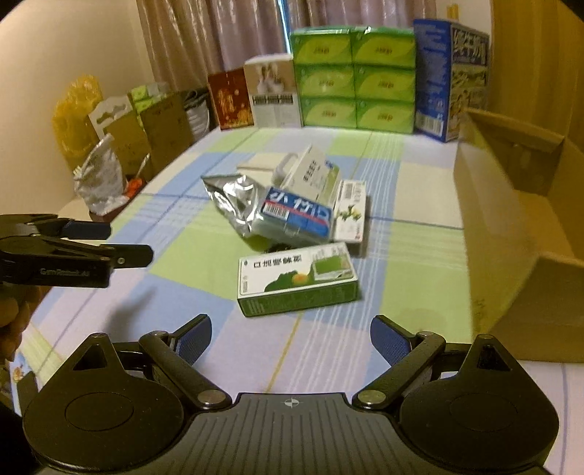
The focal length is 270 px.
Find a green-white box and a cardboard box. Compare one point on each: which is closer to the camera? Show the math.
Green-white box: pixel (317, 276), depth ~ 25.7 cm
Cardboard box: pixel (453, 52), depth ~ 35.4 cm
Depths: 25.7 < 35.4
Answer: green-white box
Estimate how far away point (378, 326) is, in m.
0.120
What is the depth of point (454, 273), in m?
0.270
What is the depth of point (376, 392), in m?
0.059
